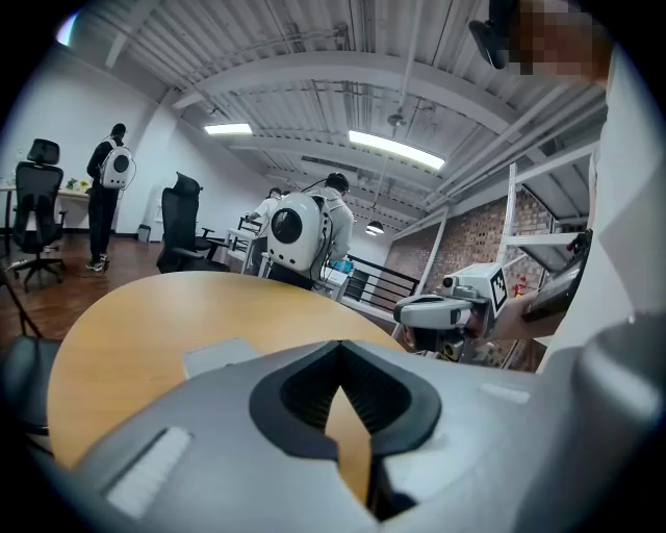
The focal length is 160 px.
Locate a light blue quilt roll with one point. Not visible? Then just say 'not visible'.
not visible
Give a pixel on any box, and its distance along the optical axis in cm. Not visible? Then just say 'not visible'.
(220,357), 18 centimetres
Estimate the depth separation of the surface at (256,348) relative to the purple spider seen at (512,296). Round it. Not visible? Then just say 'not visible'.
not visible
